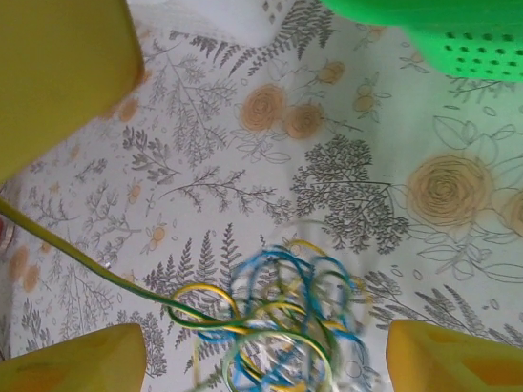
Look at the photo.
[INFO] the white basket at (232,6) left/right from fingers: Left: 1.9 cm
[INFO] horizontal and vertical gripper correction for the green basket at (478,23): Right: 6.8 cm and up: 7.3 cm
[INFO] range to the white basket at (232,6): 24.4 cm
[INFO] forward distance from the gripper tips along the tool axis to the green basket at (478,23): 5.9 cm
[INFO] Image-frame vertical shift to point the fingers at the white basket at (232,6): Up
